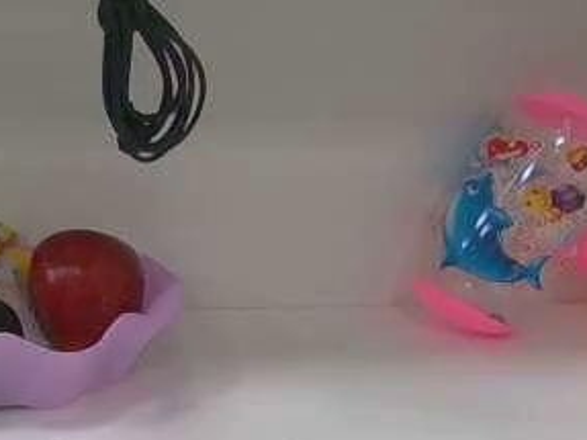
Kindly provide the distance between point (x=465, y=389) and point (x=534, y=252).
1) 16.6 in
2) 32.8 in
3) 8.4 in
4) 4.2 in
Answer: 4) 4.2 in
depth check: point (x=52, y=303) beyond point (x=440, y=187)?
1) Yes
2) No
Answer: 2) No
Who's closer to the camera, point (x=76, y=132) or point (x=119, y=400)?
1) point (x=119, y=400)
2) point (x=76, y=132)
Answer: 1) point (x=119, y=400)
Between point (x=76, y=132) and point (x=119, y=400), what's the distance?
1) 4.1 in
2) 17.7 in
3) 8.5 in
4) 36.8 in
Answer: 3) 8.5 in
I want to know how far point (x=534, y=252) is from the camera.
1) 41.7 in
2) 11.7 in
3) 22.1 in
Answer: 3) 22.1 in
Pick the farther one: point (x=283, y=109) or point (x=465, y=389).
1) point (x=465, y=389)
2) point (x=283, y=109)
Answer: 2) point (x=283, y=109)
